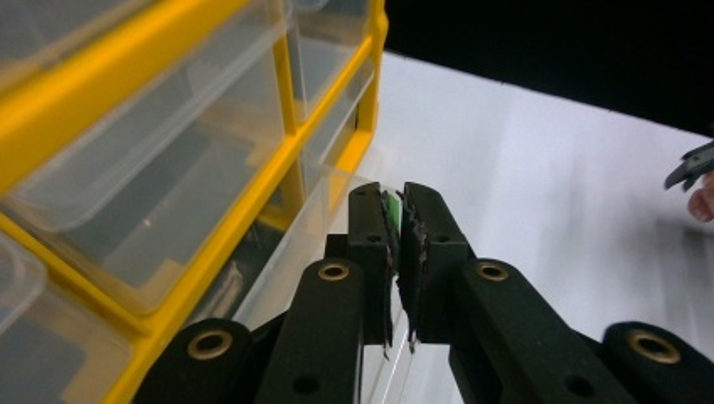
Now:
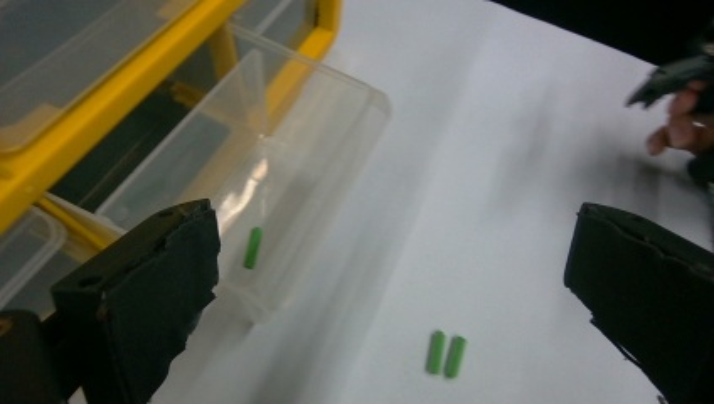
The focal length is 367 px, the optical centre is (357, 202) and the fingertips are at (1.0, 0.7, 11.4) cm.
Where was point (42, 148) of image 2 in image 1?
[171, 303]
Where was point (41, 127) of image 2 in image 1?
[170, 284]
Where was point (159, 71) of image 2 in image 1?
[250, 216]
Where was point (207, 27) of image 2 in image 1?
[285, 167]
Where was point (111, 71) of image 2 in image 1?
[218, 224]
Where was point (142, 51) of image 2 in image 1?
[238, 200]
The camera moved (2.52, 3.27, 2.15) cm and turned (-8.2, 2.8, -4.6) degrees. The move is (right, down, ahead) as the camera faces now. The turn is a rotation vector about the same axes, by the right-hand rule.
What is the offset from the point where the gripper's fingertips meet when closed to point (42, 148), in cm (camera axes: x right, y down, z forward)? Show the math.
Same point in image 1: (171, 303)
Lens distortion: small
Corrected for the turn = (171, 303) rotated by (8.2, -2.8, 4.6) degrees = (148, 234)
Shift in x = 148 - 42 = 106 px
Pixels from centre = 148 - 357 = -209 px
Depth = (focal length * move right - pixels from centre * move ahead) / shift = (367 * 2.52 - (-209) * 2.15) / 106 = (924.84 - (-449.35)) / 106 = 1374.19 / 106 = 13.0 cm
Right of the camera = (x - centre x) * depth / focal length = (42 - 357) * 13.0 / 367 = -11.2 cm
Down from the camera = (y - centre y) * depth / focal length = (148 - 202) * 13.0 / 367 = -1.9 cm
From the fingertips = (right, down, depth) - fingertips = (-11.2, -1.9, 13.0) - (1.0, 0.7, 11.4) = (-12.2, -2.6, 1.6) cm
Would the fingertips close on that exact spot? no
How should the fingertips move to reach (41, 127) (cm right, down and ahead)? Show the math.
Same point in image 1: (170, 284)
Lens distortion: small
Corrected for the turn = (170, 284) rotated by (8.2, -2.8, 4.6) degrees = (147, 216)
Shift in x = 147 - 41 = 106 px
Pixels from centre = 147 - 357 = -210 px
Depth = (focal length * move right - pixels from centre * move ahead) / shift = (367 * 2.52 - (-210) * 2.15) / 106 = (924.84 - (-451.5)) / 106 = 1376.34 / 106 = 13.0 cm
Right of the camera = (x - centre x) * depth / focal length = (41 - 357) * 13.0 / 367 = -11.2 cm
Down from the camera = (y - centre y) * depth / focal length = (127 - 202) * 13.0 / 367 = -2.7 cm
From the fingertips = (right, down, depth) - fingertips = (-11.2, -2.7, 13.0) - (1.0, 0.7, 11.4) = (-12.2, -3.4, 1.6) cm
Would the fingertips close on that exact spot? no
